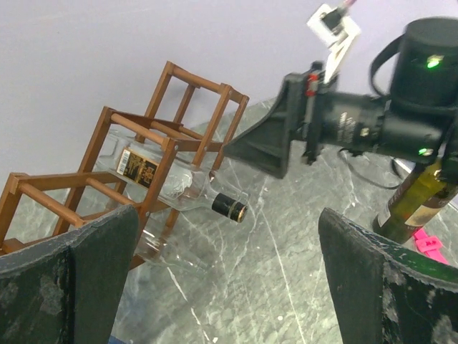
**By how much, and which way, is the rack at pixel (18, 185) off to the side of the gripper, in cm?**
26 cm to the left.

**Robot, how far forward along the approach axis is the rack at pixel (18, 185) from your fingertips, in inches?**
5 in.

